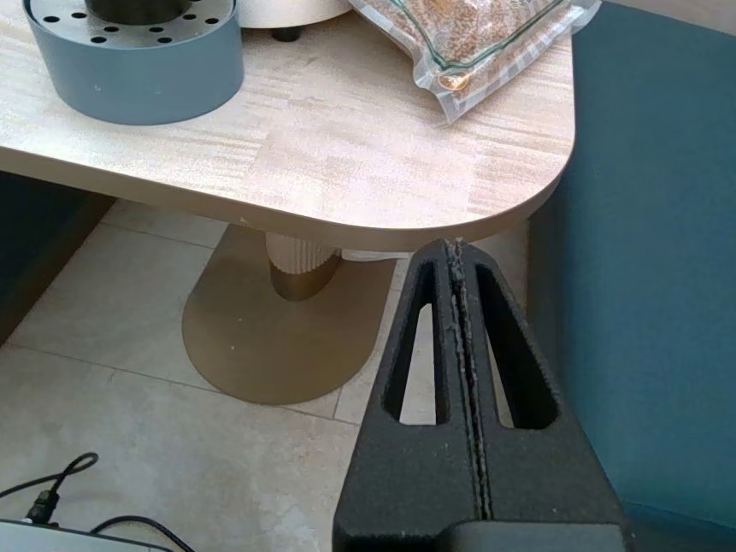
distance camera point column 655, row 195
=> 813 mm, roughly.
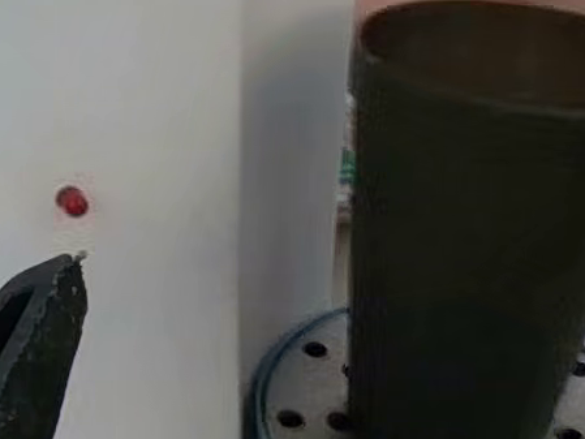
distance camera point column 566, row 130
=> 180 mm, roughly.
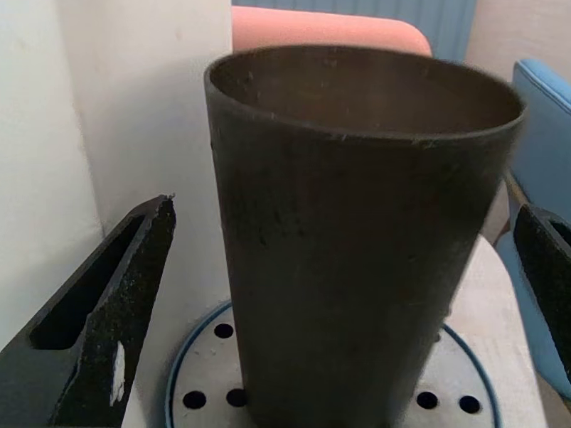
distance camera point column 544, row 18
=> 983 mm, roughly.
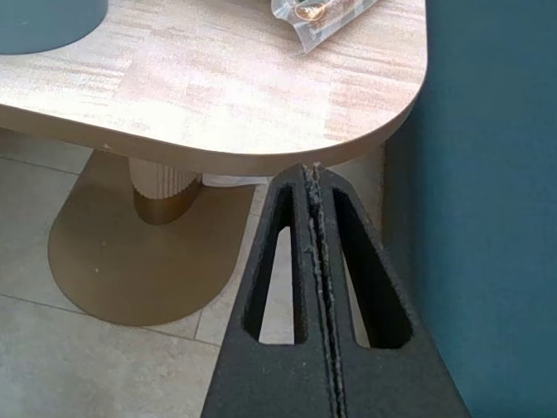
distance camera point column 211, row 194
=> 1165 mm, roughly.
